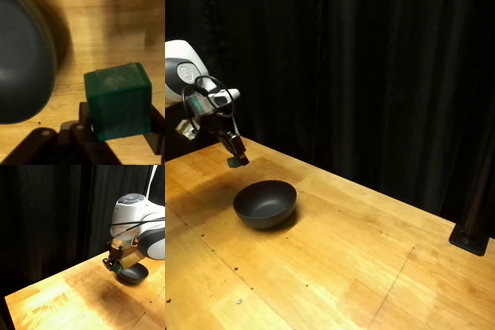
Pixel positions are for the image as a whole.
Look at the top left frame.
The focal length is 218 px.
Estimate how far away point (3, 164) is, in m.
0.09
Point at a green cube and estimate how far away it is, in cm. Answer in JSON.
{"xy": [120, 103], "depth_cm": 13.4}
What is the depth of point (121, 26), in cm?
23.5
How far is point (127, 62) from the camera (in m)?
0.26
